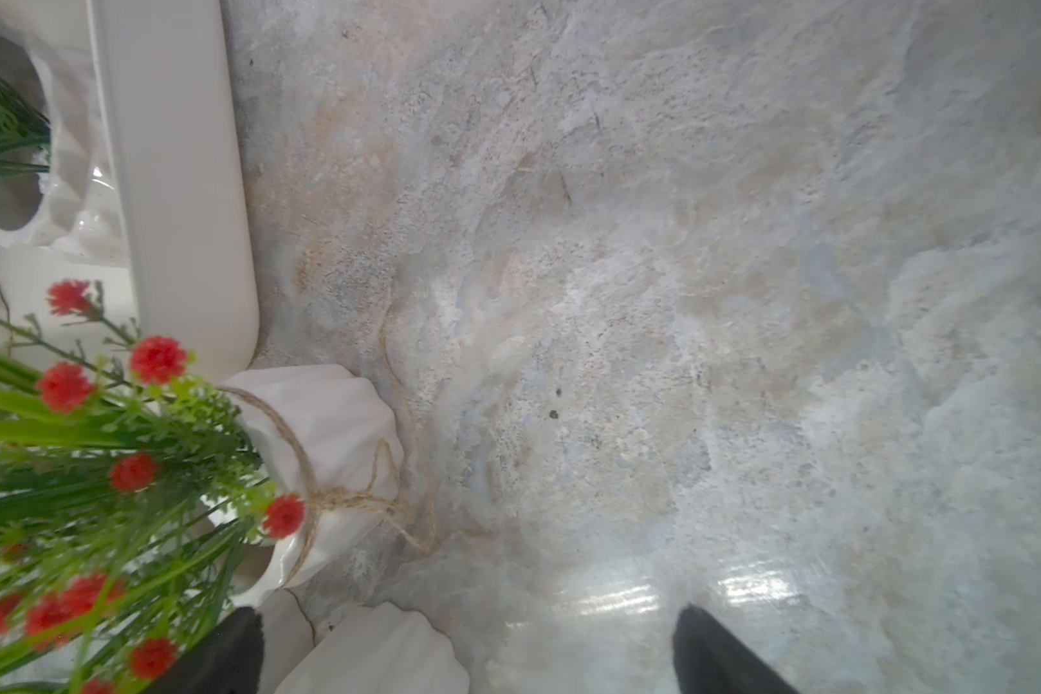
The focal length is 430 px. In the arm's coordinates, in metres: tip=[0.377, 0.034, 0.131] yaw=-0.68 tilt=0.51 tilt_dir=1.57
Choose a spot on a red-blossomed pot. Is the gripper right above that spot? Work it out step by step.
Red-blossomed pot: pixel (336, 414)
Where the gripper would land: (564, 475)
Offset right in the image: about -0.097 m
Offset up in the image: about 0.029 m
Image right, in the arm's axes = (cos(yaw), sin(yaw)) = (cos(-0.68), sin(-0.68)) = (0.778, -0.629)
Image up, in the arm's axes = (-sin(yaw), cos(yaw)) = (0.629, 0.778)
Move = offset right * image right + offset up * image up = -0.097 * (0.778, -0.629) + 0.029 * (0.629, 0.778) = (-0.057, 0.084) m
Goal = tip + move = (0.377, 0.034) + (-0.057, 0.084) = (0.320, 0.118) m
Distance to move = sqrt((-0.057)^2 + 0.084^2) = 0.102 m
Lined up (within 0.02 m)? 0.102 >= 0.02, so no
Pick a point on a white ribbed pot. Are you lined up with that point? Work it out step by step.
White ribbed pot: pixel (57, 208)
Where the gripper would land: (564, 475)
Offset right in the image: about -0.213 m
Offset up in the image: about 0.114 m
Image right, in the arm's axes = (cos(yaw), sin(yaw)) = (cos(-0.68), sin(-0.68)) = (0.778, -0.629)
Image up, in the arm's axes = (-sin(yaw), cos(yaw)) = (0.629, 0.778)
Move = offset right * image right + offset up * image up = -0.213 * (0.778, -0.629) + 0.114 * (0.629, 0.778) = (-0.094, 0.223) m
Goal = tip + move = (0.377, 0.034) + (-0.094, 0.223) = (0.283, 0.257) m
Distance to move = sqrt((-0.094)^2 + 0.223^2) = 0.242 m
Lined up (within 0.02 m)? 0.242 >= 0.02, so no
